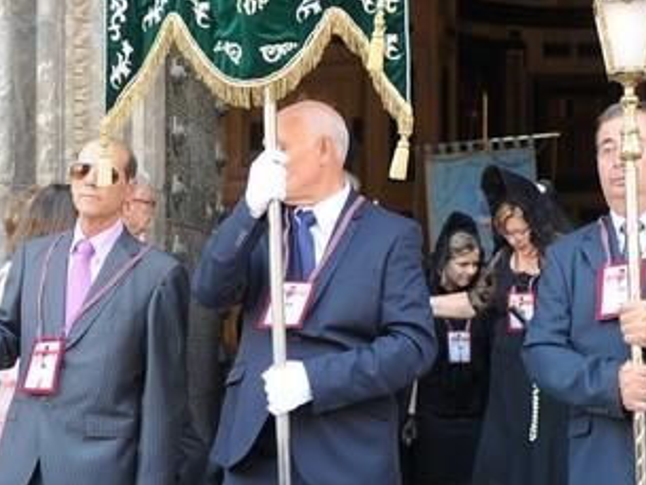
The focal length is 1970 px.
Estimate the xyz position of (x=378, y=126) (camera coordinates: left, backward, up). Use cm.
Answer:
(-49, -1749, 103)

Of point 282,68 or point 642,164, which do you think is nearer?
point 642,164

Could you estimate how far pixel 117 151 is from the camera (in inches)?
226

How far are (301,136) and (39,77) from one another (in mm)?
3528

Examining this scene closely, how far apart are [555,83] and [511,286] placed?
1161 cm

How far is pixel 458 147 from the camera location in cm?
1288

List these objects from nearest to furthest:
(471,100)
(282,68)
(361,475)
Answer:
(361,475)
(282,68)
(471,100)

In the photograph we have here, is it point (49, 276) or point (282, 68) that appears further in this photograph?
point (282, 68)

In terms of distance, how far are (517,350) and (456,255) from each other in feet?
2.35

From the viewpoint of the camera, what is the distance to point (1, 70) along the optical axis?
29.0ft

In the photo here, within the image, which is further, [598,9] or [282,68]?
[282,68]

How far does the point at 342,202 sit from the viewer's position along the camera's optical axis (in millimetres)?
5537

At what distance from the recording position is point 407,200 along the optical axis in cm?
1751

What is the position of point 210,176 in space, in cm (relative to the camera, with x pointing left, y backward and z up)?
(53, -932, 31)

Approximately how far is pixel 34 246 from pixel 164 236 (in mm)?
2987

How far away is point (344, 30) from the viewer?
788 centimetres

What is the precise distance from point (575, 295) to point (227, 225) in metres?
0.97

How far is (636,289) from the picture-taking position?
16.7ft

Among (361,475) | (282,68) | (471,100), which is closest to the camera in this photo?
(361,475)

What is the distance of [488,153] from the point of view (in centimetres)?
1186

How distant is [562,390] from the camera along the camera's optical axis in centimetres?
523

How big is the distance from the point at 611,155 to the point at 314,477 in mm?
1209

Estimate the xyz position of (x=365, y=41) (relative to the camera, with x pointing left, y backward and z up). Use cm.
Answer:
(-17, -784, 80)
